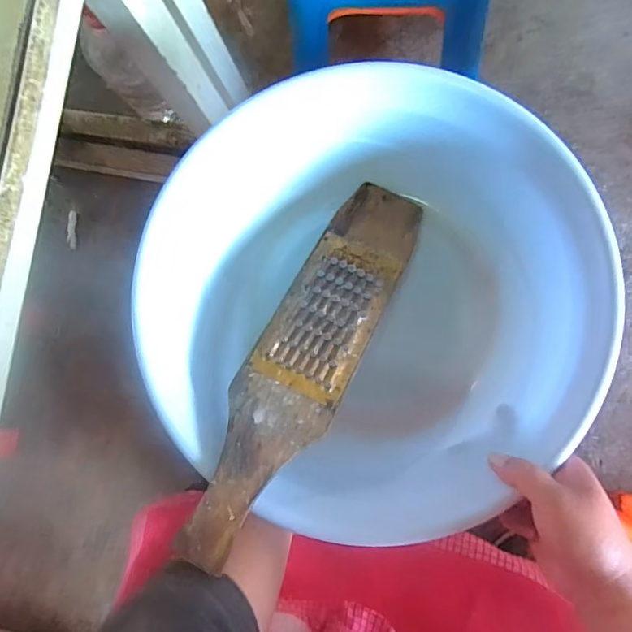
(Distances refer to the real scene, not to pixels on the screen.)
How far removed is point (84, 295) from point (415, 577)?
96.5cm

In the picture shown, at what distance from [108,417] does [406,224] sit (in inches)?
34.90

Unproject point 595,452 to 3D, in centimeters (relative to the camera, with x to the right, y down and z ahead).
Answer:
(58.1, 28.3, 96.6)

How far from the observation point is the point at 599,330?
35.7 cm

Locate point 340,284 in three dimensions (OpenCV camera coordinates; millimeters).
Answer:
(23, -30, 440)

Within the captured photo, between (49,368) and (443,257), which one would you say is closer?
(443,257)

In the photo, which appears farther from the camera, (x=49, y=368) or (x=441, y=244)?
(x=49, y=368)

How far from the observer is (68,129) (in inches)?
40.85

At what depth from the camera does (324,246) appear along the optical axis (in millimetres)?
466

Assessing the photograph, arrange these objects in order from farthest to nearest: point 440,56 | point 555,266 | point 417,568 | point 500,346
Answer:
point 440,56
point 417,568
point 500,346
point 555,266

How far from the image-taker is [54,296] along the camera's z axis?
44.19 inches

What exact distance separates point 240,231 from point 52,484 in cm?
92.9

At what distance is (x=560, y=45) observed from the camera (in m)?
1.03

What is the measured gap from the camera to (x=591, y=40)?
100.0 cm

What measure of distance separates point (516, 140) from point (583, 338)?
6.81 inches

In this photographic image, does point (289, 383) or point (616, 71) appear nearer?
point (289, 383)

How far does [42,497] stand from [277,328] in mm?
967

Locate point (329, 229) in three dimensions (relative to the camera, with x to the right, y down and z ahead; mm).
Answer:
(14, -90, 482)

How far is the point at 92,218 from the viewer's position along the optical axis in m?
1.12

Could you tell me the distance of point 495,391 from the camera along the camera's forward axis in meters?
0.44

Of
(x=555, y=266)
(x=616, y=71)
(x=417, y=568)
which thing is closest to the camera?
(x=555, y=266)

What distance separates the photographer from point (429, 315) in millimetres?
512

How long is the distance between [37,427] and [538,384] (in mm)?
1095
